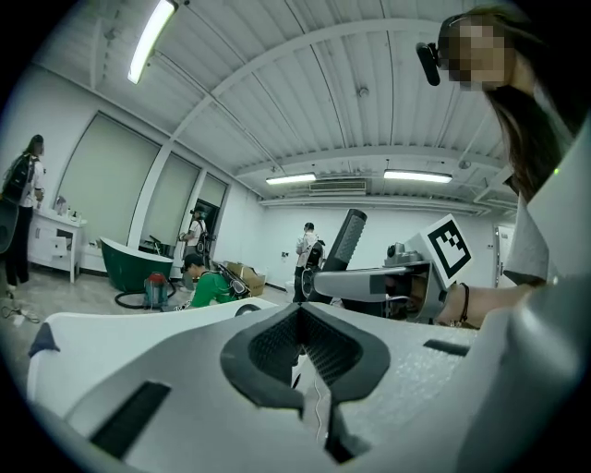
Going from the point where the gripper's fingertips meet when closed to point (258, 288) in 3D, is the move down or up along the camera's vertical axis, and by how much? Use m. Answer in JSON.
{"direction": "down", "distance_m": 1.150}

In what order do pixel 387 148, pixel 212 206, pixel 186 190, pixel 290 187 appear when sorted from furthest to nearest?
pixel 290 187
pixel 212 206
pixel 186 190
pixel 387 148

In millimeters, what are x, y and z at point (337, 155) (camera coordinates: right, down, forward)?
(688, -1351, 2137)

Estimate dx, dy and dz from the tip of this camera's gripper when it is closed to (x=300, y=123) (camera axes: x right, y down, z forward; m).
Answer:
(0.046, -1.745, 1.669)

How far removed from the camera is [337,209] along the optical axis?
12.001 ft

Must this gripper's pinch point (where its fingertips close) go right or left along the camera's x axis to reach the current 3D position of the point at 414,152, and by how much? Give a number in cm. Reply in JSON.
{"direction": "right", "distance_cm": 177.6}

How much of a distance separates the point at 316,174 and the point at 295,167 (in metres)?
0.492

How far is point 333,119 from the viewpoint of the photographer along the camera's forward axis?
1617mm

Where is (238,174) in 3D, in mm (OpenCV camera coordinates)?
(-1463, -1532, 3195)

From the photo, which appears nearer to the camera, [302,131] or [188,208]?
[302,131]

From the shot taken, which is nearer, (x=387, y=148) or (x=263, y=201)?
(x=387, y=148)

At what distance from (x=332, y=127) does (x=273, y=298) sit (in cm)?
350.6

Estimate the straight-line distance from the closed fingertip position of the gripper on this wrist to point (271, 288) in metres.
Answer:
4.084

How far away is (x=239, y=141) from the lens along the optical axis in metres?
2.284

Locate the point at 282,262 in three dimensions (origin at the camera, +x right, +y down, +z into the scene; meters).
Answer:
(-0.436, 0.818, 4.023)

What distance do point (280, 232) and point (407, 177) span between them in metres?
3.466

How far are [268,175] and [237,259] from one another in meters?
2.432

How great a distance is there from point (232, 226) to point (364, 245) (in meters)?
3.441

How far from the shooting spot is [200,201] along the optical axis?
2.922 metres

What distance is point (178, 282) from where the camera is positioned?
2361mm

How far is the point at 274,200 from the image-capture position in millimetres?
4057

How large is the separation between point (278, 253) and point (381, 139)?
3.679 m

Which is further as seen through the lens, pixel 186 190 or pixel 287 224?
pixel 287 224

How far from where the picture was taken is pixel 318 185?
10.246 feet

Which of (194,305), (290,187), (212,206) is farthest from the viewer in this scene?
(290,187)

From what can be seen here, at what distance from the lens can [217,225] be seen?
3.301m

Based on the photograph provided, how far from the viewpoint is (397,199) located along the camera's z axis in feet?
8.756
